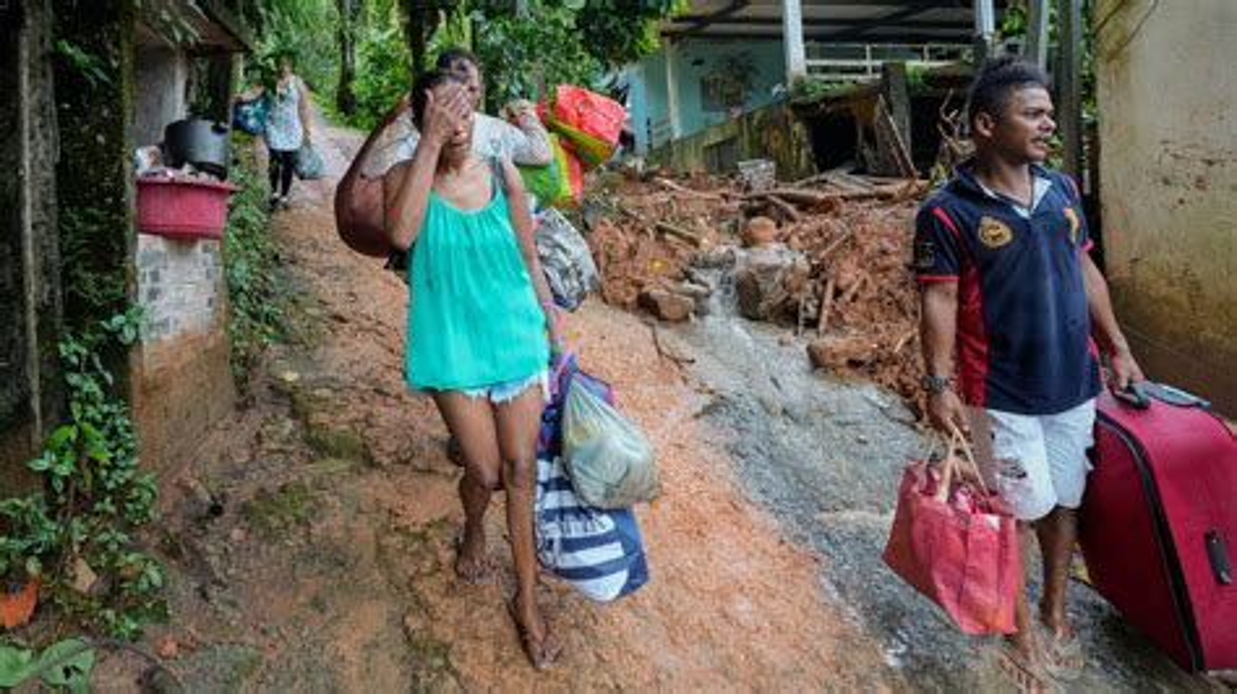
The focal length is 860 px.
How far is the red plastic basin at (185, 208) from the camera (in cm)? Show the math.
Edge pixels: (135, 204), (227, 211)
True size ≈ 34.9 cm
Size in pixels = sqrt((227 - 135)^2 + (211 - 204)^2) = 92 px
Depth = focal length * true size / size in pixels = 860 * 34.9 / 92 = 326.2 cm
